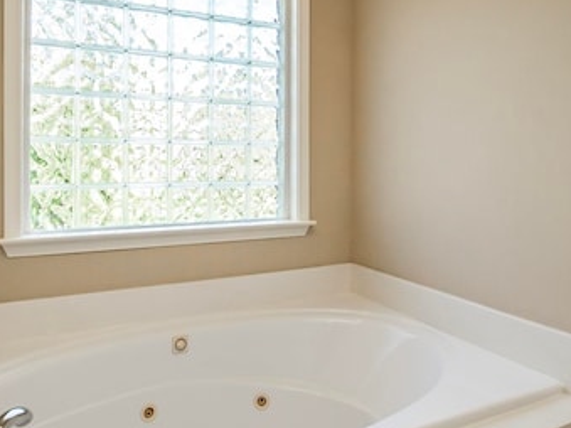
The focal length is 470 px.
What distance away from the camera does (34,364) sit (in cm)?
151

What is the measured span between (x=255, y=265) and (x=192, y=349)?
1.67ft

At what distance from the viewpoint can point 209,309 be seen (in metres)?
2.06

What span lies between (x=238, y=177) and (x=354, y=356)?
966 millimetres

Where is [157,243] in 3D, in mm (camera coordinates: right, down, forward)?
(-558, 129, 1947)

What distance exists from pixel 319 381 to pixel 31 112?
5.40 feet

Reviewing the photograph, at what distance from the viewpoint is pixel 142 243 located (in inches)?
75.1

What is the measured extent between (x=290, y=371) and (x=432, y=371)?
59 cm

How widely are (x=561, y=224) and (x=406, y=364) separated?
0.76m

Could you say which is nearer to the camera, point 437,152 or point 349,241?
point 437,152

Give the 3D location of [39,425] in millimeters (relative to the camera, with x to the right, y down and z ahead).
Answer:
(-843, 726, 1481)

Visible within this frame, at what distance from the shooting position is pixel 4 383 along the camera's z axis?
141 centimetres

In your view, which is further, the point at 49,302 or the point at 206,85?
the point at 206,85

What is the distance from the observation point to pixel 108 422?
64.7 inches

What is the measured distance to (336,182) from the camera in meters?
2.42

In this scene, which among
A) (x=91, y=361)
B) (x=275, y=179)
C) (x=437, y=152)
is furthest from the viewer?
(x=275, y=179)

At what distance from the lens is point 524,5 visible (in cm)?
166

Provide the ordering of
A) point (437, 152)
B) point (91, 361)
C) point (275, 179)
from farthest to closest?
point (275, 179), point (437, 152), point (91, 361)

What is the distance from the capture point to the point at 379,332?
205cm

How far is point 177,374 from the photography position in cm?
184

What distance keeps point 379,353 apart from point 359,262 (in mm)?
538

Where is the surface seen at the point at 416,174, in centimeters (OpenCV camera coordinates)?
(54, -17, 209)
